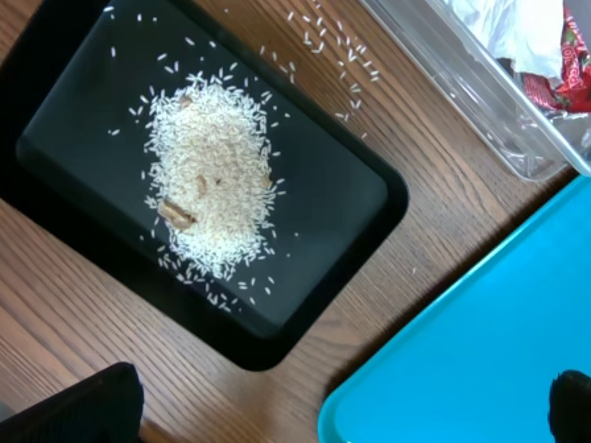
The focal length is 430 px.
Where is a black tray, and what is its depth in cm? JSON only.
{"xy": [40, 150], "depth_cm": 32.3}
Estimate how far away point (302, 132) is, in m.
0.328
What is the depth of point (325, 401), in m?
0.359
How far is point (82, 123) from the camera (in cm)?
32.0
